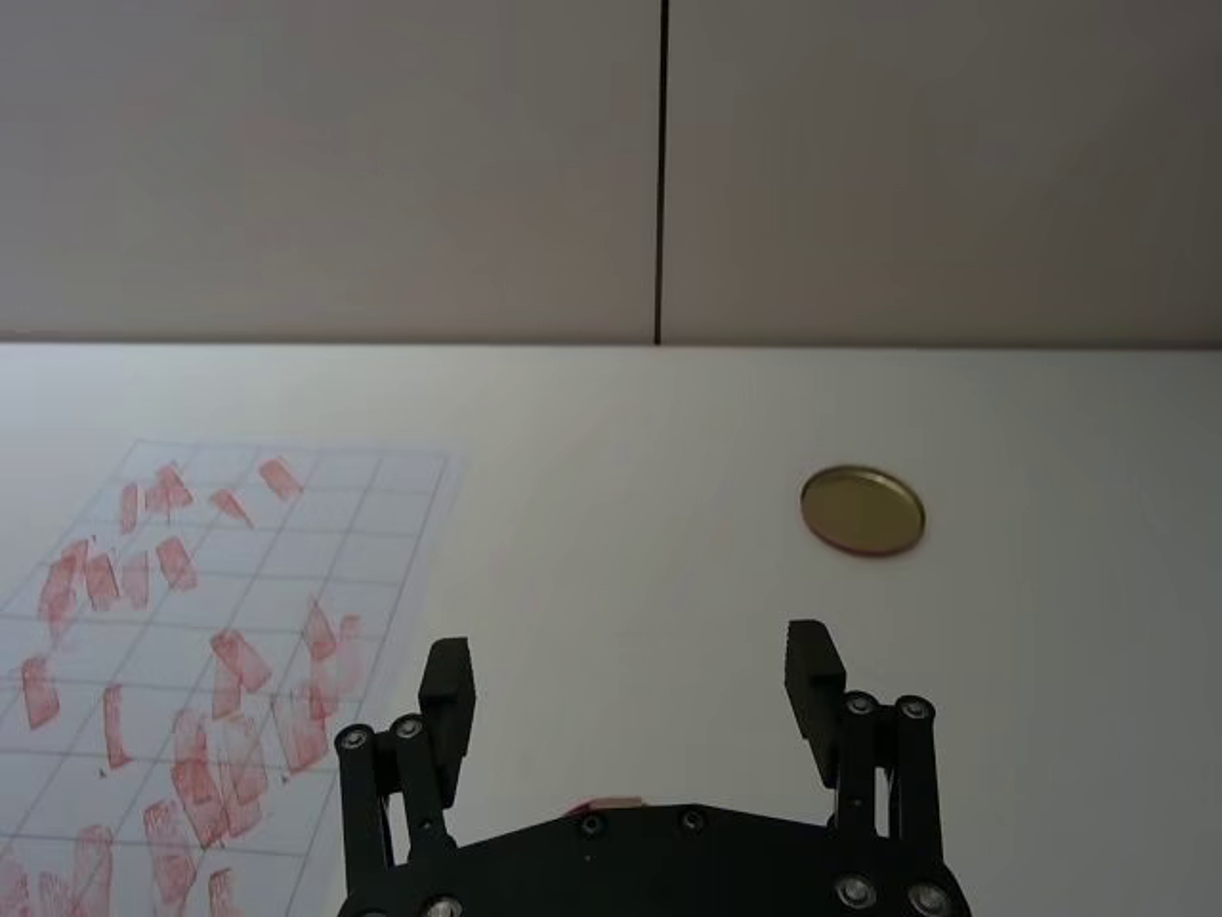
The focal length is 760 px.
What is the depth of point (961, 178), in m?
0.451
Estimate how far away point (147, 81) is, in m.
0.430
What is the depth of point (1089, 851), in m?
0.281
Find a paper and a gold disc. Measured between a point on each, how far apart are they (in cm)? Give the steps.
Paper: at (218, 616), depth ≈ 36.2 cm
Gold disc: at (863, 511), depth ≈ 40.1 cm
Gap in the image plane ≈ 32.9 cm
Depth gap = 40.1 - 36.2 = 3.9 cm
Distance = √(gap in the image plane² + depth gap²) = √(32.9² + 3.9²) = 33.1 cm
